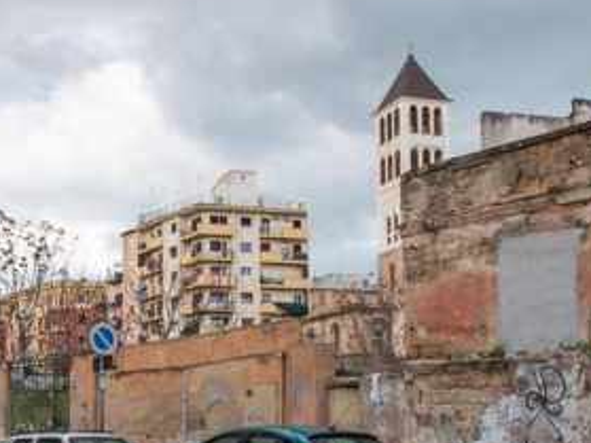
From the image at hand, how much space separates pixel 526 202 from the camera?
17.6 metres

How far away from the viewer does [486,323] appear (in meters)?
18.3

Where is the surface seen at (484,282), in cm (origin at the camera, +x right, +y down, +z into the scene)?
(286, 93, 1839)

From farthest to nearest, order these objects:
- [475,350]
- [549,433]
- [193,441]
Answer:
[193,441] > [475,350] > [549,433]

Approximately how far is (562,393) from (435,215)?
499 cm

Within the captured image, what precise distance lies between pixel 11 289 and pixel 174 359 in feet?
81.3

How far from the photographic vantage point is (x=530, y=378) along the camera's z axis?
15.3 m

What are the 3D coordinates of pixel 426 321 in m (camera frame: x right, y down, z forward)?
(2.10, 1.59, 19.39)

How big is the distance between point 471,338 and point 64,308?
3334 centimetres

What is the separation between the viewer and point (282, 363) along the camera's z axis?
20.1 metres

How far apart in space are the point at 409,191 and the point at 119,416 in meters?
9.04

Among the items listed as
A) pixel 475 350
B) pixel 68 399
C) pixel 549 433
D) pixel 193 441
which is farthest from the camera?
pixel 68 399

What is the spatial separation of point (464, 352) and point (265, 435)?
5871mm

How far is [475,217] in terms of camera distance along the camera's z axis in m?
18.5

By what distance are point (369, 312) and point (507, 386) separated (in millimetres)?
14683

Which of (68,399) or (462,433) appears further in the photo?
(68,399)

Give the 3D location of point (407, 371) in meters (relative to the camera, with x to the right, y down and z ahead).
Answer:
(1.60, 2.14, 17.20)

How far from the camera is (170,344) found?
23.8 meters

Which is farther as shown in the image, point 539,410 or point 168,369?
point 168,369

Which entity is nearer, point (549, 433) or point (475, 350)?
point (549, 433)

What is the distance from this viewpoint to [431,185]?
19377 millimetres

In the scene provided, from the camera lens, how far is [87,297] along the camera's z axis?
52726 mm

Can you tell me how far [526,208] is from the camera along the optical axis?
17.6 metres
